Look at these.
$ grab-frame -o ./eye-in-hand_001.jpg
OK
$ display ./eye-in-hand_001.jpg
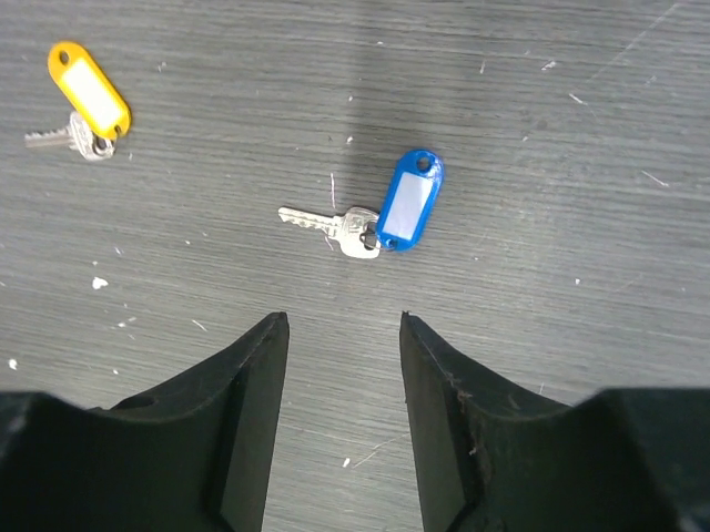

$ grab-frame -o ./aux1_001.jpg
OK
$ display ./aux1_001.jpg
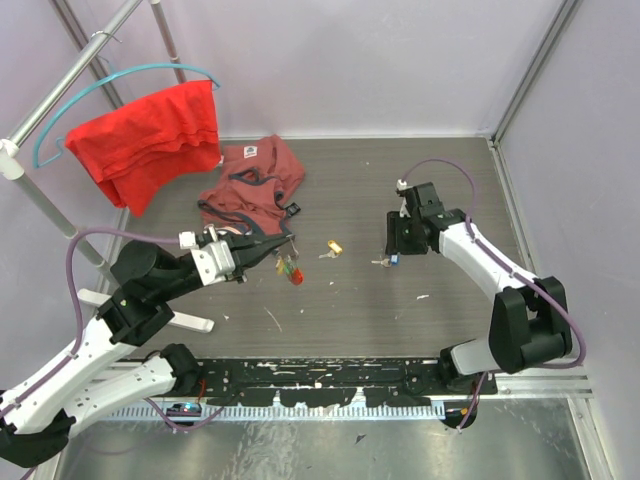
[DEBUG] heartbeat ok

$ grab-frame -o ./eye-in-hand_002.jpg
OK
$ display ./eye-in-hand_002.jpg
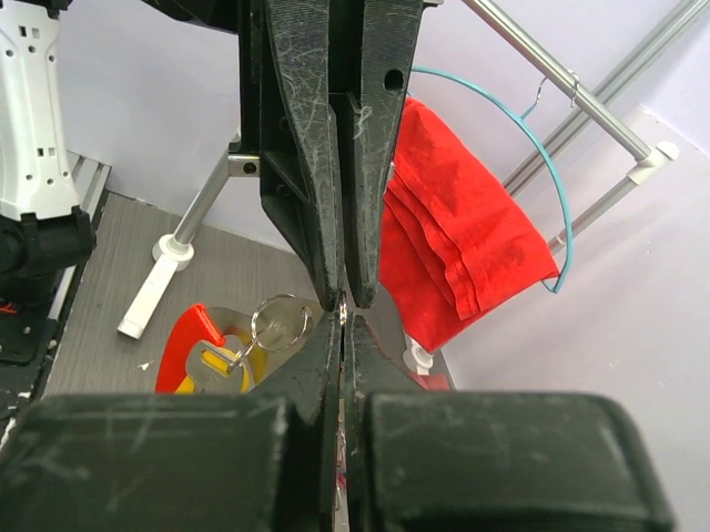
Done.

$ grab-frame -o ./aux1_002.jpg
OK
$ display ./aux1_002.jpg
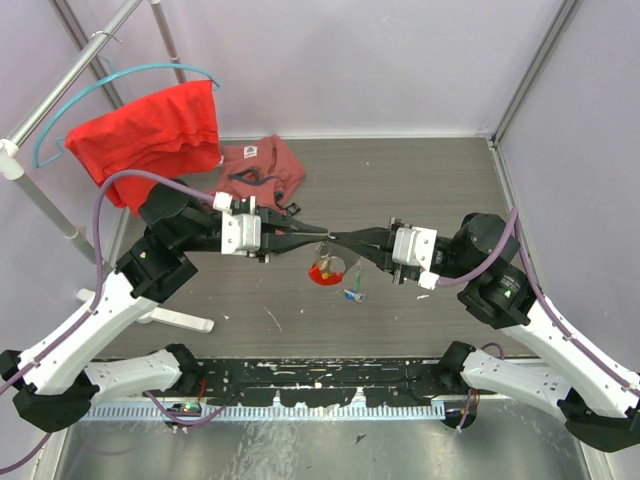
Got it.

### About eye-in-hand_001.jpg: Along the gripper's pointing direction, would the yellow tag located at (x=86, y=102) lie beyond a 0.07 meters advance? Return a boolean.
True

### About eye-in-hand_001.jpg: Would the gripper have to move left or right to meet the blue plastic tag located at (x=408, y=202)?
The answer is right.

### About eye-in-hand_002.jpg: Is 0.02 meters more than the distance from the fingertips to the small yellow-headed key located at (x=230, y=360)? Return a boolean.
False

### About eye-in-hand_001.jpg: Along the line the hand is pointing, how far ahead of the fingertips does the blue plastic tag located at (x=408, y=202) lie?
I'd say 0.069 meters.

